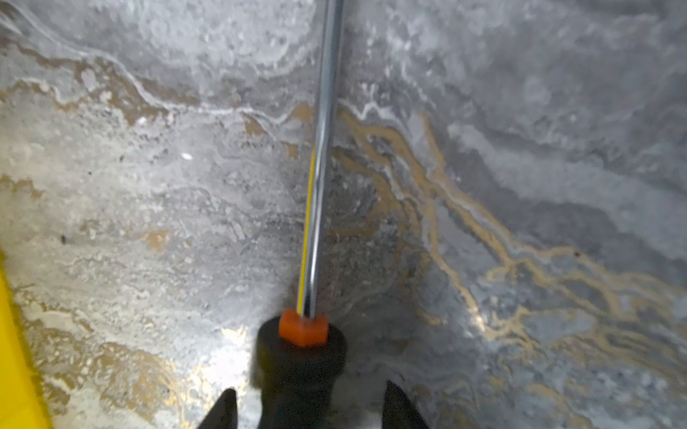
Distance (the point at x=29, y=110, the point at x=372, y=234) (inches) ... 4.6
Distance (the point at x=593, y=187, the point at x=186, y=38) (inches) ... 4.6
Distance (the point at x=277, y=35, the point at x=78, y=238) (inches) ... 3.6
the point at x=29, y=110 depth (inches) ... 3.7
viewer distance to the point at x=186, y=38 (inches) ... 3.5
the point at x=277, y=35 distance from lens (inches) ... 3.4
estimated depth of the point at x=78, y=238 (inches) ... 3.8
